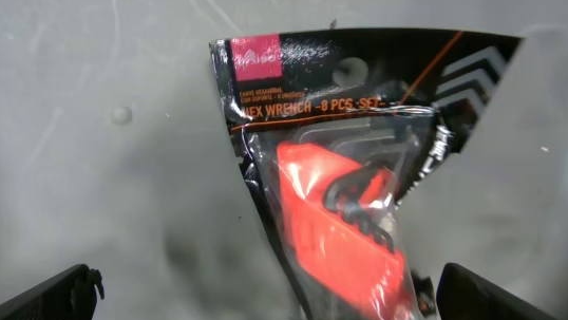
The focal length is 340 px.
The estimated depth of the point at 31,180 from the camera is 11.1 cm.
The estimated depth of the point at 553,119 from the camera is 13.4 cm.
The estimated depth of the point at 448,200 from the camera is 14.0 cm.
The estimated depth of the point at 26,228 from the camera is 11.6 cm.
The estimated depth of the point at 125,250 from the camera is 12.4 cm.
